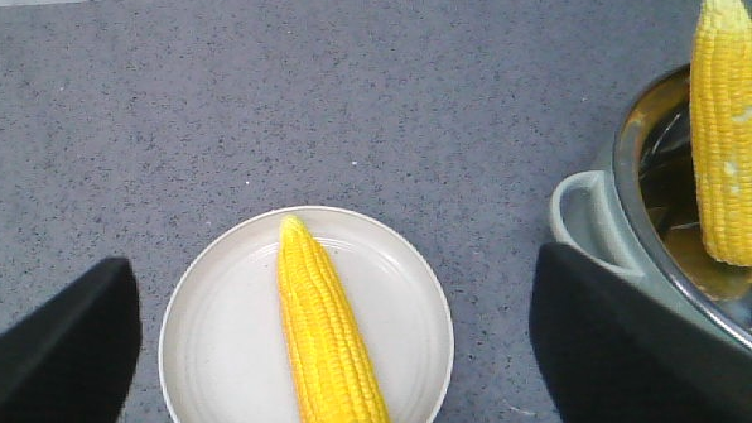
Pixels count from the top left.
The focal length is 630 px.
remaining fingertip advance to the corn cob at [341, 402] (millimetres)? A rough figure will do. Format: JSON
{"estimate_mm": 178}
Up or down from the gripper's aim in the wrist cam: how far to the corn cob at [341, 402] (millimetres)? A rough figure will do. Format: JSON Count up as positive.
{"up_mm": -203}
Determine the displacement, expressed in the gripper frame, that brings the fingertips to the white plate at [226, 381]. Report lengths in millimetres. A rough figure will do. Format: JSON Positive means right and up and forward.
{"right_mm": -68, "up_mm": -233, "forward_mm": 227}
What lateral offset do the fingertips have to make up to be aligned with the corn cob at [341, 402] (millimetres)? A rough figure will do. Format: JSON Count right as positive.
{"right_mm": 7}
